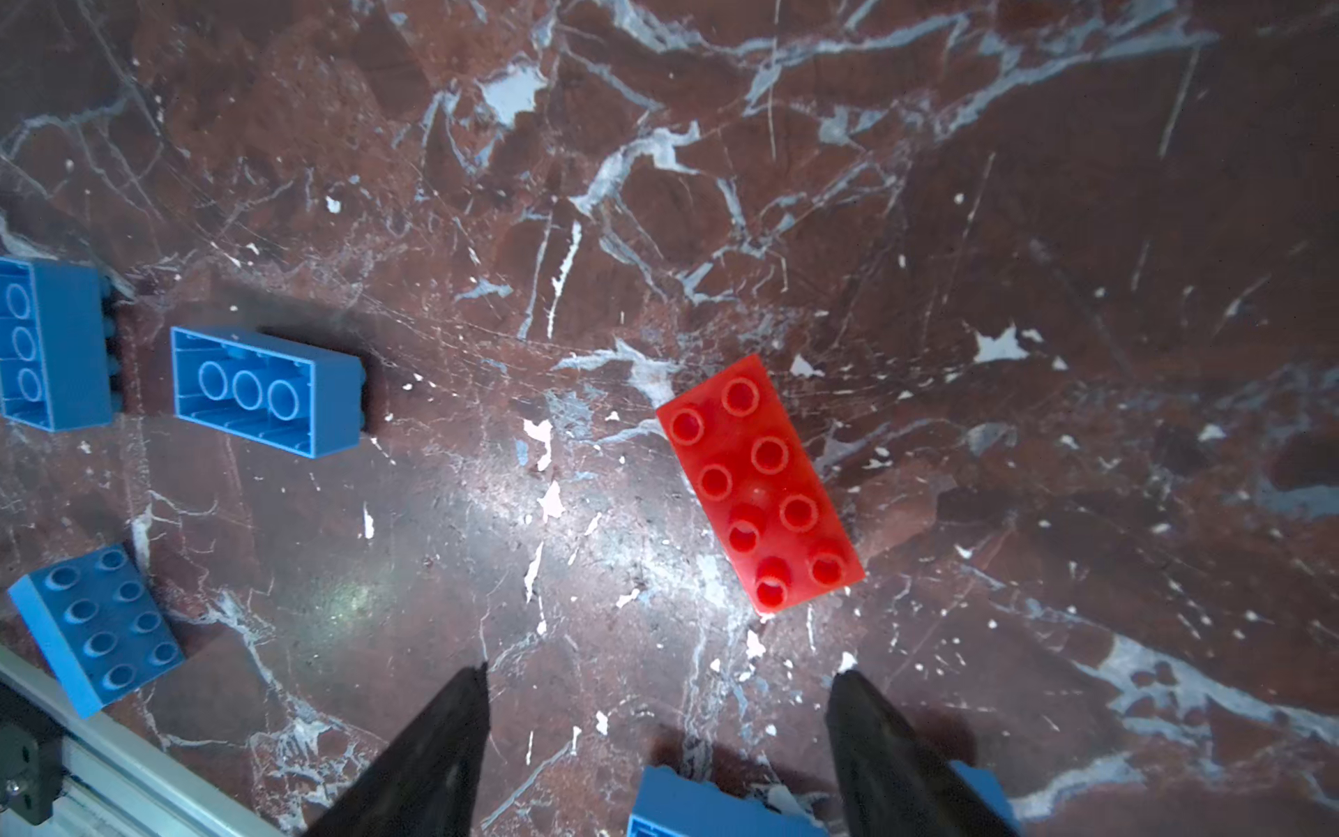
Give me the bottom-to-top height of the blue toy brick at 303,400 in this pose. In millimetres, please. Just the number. 24
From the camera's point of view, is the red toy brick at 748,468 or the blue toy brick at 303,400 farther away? blue toy brick
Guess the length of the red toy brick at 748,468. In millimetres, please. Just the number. 63
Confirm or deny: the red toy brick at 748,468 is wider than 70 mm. nope
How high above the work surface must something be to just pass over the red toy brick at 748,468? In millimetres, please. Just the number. 24
